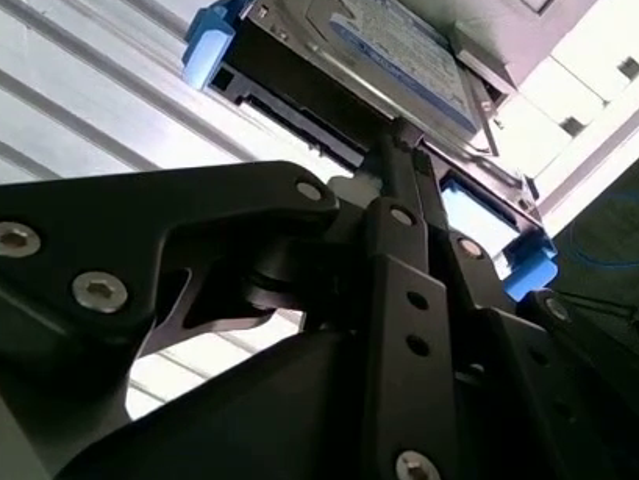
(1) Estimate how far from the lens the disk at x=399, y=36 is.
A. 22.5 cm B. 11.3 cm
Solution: A
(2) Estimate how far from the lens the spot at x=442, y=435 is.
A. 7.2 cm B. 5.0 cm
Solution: A
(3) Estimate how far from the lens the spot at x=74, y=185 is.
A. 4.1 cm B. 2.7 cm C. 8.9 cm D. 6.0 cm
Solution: C
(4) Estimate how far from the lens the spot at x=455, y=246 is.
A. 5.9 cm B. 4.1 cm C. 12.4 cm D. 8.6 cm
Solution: C
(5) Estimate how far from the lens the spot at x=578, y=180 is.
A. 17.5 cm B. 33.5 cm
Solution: B
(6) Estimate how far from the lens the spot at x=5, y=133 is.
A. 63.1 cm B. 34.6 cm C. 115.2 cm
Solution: B
